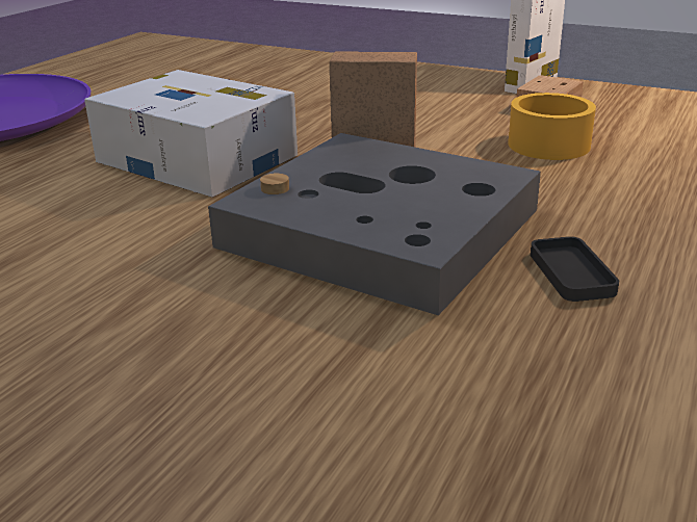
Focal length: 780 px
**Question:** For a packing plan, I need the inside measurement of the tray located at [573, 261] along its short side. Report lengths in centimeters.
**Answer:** 4.0

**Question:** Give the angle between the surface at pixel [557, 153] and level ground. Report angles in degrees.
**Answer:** 90

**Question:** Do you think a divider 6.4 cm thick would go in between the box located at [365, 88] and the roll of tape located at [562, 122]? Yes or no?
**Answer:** Yes.

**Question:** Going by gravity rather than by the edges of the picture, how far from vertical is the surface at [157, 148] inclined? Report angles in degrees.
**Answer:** 0

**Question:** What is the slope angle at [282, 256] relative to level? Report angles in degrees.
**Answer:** 90

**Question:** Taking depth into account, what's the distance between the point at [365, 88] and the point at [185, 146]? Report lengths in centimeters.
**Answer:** 19.3

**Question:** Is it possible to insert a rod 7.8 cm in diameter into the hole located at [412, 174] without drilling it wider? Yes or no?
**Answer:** No.

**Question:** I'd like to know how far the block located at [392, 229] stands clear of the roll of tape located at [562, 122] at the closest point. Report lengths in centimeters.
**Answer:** 12.8

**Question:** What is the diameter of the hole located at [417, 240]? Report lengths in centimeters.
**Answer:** 2.0

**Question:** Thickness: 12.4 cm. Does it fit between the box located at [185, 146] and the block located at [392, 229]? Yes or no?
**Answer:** No.

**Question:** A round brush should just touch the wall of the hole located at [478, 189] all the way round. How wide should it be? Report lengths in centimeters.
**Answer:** 2.9

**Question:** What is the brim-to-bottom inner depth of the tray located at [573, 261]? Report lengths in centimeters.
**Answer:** 0.8

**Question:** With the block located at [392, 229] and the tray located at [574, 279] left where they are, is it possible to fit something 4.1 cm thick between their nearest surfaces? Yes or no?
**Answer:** No.

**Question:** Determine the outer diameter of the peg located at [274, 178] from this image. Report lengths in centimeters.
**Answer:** 2.5

